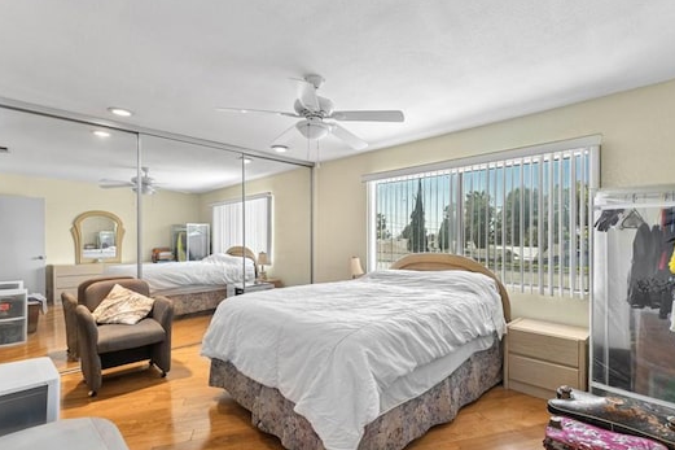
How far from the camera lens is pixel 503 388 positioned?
2.89m

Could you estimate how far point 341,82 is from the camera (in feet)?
8.96

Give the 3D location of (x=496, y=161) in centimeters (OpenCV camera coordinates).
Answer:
(163, -64, 343)

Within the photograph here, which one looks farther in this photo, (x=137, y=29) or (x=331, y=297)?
(x=331, y=297)

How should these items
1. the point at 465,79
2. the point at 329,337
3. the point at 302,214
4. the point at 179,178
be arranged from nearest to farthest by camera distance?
the point at 329,337 < the point at 465,79 < the point at 179,178 < the point at 302,214

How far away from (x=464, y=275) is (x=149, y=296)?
129 inches

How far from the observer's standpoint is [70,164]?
3.75m

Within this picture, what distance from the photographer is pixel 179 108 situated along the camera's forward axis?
338cm

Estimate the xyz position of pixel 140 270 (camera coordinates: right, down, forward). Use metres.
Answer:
(-2.14, 0.51, 3.90)

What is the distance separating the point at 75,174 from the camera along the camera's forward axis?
3722 millimetres

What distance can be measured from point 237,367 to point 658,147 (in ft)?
11.7

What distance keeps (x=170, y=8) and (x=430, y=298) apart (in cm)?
246

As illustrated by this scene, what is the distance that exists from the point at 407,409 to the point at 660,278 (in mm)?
1939

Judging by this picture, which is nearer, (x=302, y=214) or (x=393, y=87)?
(x=393, y=87)

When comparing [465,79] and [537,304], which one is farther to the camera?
[537,304]

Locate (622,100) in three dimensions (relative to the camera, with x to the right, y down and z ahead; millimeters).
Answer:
(2339, -1013, 2719)

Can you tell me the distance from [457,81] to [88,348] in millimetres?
3649

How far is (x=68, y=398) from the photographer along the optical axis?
2855mm

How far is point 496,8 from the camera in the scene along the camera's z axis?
181 cm

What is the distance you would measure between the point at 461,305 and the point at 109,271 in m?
3.59

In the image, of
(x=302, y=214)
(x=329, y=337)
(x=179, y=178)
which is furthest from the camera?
(x=302, y=214)

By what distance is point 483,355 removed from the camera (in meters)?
2.77

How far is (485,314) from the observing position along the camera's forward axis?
109 inches
